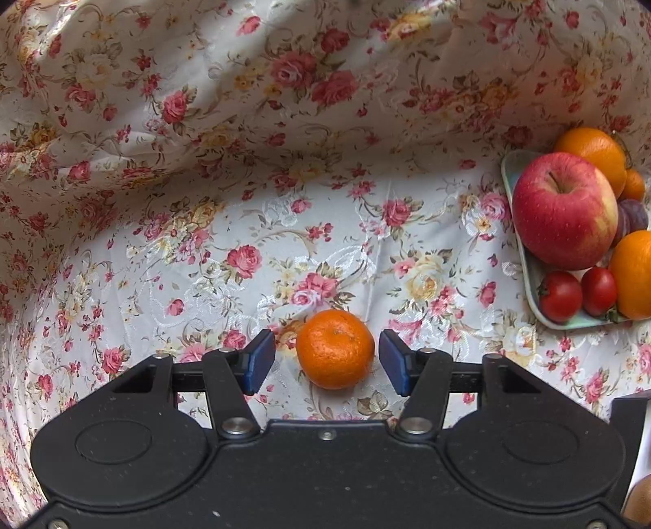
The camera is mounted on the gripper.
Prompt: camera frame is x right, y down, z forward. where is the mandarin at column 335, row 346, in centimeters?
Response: (0.4, 4.1, 14.9)

